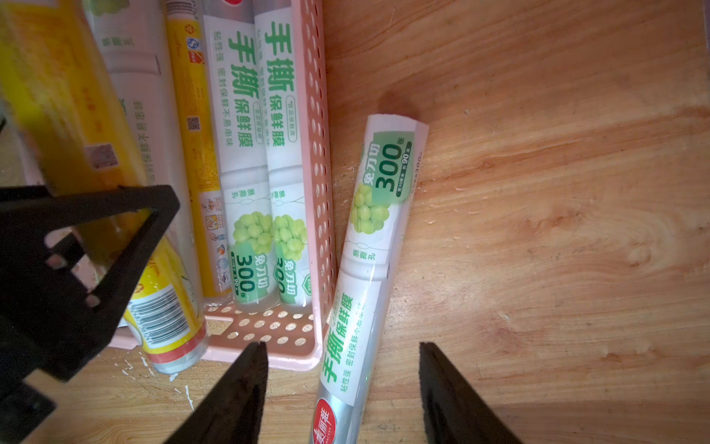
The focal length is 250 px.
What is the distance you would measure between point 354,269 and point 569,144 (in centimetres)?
19.2

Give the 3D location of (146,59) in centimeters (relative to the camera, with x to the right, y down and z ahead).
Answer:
(-14.8, -10.8, 18.2)

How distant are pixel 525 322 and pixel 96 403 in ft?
1.888

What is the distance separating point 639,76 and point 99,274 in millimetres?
367

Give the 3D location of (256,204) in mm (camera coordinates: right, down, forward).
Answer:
(-78, -11, 213)

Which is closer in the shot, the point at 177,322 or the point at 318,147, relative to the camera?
the point at 177,322

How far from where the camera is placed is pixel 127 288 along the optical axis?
4.71 inches

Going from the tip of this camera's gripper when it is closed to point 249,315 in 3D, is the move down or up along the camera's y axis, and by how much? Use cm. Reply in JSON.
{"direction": "down", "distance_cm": 3.4}

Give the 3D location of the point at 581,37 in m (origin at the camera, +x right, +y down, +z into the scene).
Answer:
(0.173, -0.124, 0.183)

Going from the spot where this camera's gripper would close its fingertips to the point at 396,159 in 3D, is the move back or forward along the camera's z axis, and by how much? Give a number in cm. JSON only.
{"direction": "forward", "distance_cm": 8.3}

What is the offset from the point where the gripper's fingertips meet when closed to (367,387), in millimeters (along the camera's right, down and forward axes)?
(17, 93, 131)

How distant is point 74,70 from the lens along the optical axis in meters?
0.124

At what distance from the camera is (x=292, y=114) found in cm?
18.8

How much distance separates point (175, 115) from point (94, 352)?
0.562ft

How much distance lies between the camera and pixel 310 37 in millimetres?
180

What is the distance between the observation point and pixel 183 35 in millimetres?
205

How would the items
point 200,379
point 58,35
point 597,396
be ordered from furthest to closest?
1. point 200,379
2. point 597,396
3. point 58,35

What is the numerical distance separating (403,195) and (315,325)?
0.353ft

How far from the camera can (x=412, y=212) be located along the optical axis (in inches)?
9.00

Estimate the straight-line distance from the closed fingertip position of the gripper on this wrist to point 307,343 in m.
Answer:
0.107

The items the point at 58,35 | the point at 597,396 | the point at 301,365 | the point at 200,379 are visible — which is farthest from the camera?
the point at 200,379

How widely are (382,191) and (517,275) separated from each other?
0.143 m

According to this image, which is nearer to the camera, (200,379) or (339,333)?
(339,333)

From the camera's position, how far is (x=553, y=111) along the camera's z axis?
19.4 cm

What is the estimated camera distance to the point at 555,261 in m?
0.209

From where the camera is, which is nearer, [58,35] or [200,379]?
[58,35]

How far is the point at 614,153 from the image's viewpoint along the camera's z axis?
189 mm
